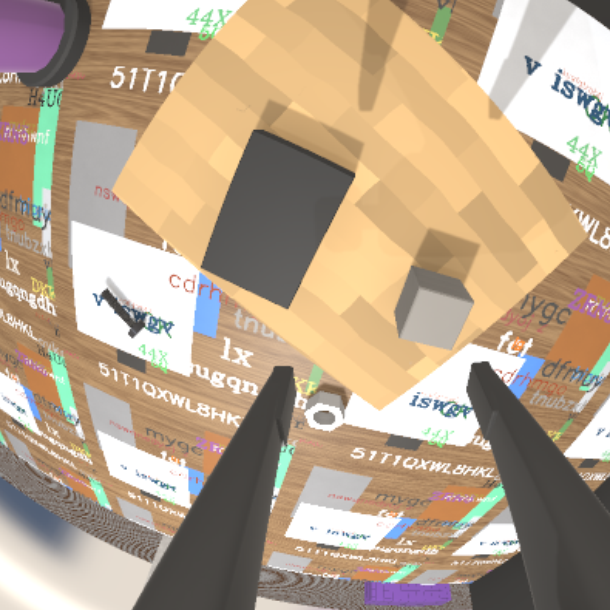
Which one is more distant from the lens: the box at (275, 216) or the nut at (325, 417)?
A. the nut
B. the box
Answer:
A.
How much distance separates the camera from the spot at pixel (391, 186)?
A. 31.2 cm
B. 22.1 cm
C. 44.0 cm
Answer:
B.
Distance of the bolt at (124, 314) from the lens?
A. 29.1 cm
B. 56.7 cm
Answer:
A.
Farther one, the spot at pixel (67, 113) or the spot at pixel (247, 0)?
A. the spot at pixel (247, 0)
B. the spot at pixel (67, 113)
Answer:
B.
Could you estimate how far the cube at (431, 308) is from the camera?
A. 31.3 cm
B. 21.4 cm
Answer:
B.
